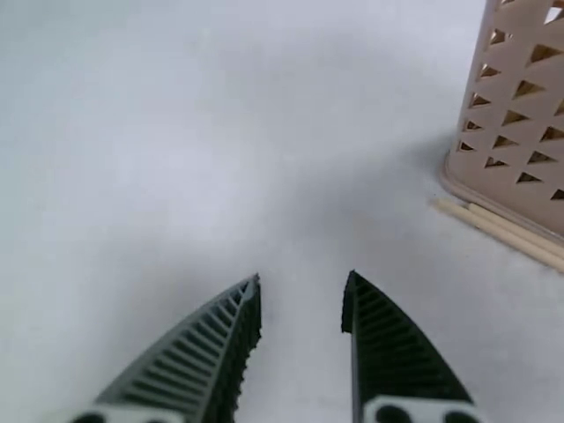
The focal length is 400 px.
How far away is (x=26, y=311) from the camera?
9.64 inches

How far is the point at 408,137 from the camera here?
0.238 meters

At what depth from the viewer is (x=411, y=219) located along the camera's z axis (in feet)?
0.702

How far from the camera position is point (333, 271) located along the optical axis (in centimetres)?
21.1

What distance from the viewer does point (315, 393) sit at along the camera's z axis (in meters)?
0.186

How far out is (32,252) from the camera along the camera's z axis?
26.4 cm

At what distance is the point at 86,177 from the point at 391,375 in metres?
0.260

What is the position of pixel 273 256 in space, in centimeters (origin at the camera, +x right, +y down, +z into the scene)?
(-0.5, 2.5, 22.3)

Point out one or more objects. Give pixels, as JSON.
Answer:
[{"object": "basket", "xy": [520, 115]}]

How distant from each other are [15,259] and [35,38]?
0.237 metres

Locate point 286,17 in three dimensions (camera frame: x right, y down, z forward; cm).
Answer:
(0.3, -15.4, 31.4)

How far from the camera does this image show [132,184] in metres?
0.269

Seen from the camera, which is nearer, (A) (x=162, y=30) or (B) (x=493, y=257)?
(B) (x=493, y=257)

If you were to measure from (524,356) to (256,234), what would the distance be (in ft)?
0.471

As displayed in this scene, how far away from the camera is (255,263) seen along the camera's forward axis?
224 millimetres

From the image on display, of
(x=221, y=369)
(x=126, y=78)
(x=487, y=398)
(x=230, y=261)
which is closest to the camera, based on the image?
(x=221, y=369)

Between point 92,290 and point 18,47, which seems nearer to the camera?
point 92,290

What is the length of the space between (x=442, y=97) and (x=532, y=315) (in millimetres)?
134
